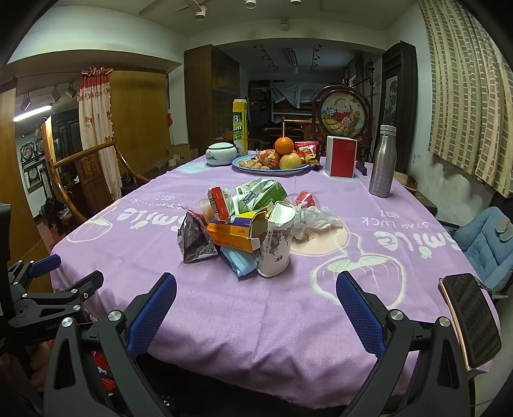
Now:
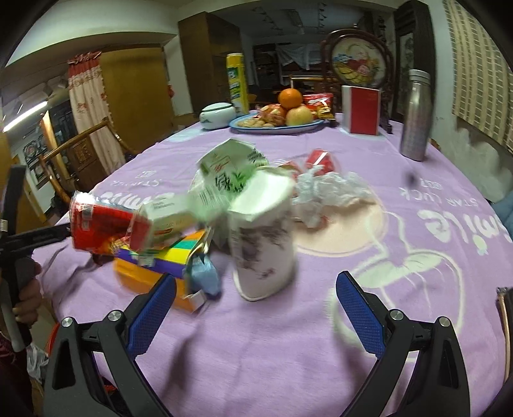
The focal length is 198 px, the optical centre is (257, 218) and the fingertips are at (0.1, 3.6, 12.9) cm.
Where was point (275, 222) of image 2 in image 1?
[288, 229]
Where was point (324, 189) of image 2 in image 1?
[307, 216]
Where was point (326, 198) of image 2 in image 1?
[308, 222]
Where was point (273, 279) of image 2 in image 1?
[281, 263]
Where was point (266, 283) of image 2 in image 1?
[277, 265]
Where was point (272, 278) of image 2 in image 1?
[280, 262]
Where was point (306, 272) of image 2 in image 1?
[296, 263]
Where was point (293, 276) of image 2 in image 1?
[288, 265]
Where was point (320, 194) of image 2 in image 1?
[305, 219]
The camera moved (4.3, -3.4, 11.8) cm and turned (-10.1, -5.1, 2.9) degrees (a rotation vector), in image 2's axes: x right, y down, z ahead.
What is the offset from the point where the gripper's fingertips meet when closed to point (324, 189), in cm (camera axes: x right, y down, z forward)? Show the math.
In image 1: (307, 216)
Lens distortion: too large to triangulate
Depth by eye ≈ 20.3 cm
Right of the camera ≈ 7.2 cm
Down from the camera ≈ -3.2 cm
From the fingertips = (right, down, depth) − fingertips = (7.2, -3.2, 20.3) − (0.1, 3.6, 12.9) = (7.1, -6.8, 7.4) cm
Would closing now pinch that exact spot? no
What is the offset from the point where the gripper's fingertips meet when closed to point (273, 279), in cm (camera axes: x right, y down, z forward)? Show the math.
In image 1: (281, 263)
Lens distortion: small
Without the rotation = (281, 263) rotated by (10.1, 5.1, -2.9) degrees = (300, 226)
Parallax in y = 226 − 279 = -53 px
Pixels from centre = 226 − 218 = 8 px
Depth = (focal length × move down − pixels from centre × move ahead) ÷ parallax = (198 × (-3.4) − 8 × 11.8) ÷ (-53) = (-673.2 − 94.4) ÷ (-53) = -767.6 ÷ (-53) = 14.5 cm
Right of the camera = (x − centre x) × depth ÷ focal length = (273 − 257) × 14.5 ÷ 198 = 1.2 cm
Down from the camera = (y − centre y) × depth ÷ focal length = (279 − 218) × 14.5 ÷ 198 = 4.5 cm
From the fingertips = (right, down, depth) − fingertips = (1.2, 4.5, 14.5) − (0.1, 3.6, 12.9) = (1.1, 0.9, 1.6) cm
Would closing now pinch that exact spot? maybe
